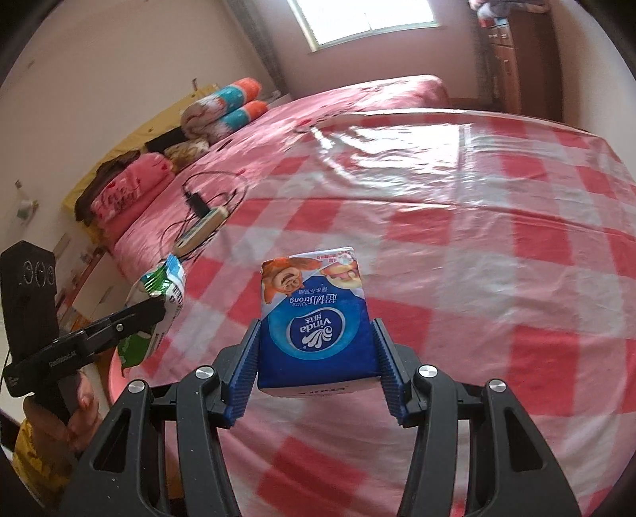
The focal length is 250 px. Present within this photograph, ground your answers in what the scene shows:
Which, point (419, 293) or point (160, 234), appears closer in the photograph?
point (419, 293)

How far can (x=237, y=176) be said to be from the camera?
79.0 cm

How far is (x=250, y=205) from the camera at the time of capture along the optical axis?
0.334m

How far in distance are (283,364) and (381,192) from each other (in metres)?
0.205

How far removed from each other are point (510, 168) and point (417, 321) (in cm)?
21.2

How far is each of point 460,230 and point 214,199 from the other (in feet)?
2.470

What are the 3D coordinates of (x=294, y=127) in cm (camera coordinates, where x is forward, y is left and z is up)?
(92.8, 10.9, 57.9)

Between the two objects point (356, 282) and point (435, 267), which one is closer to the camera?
point (356, 282)

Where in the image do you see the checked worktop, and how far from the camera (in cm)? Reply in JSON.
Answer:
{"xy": [497, 247], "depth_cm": 15.3}

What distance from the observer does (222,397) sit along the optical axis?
0.068m

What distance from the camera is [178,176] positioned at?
139.6 centimetres

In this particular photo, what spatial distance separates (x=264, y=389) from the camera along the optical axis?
95mm

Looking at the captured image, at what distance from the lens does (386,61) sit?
5.794 ft

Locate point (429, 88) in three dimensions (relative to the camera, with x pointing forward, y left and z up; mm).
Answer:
(906, -551, 880)

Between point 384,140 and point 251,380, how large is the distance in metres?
0.347

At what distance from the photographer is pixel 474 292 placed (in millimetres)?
142

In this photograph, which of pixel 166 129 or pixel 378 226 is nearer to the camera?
pixel 378 226

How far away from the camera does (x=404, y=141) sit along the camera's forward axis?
0.979ft
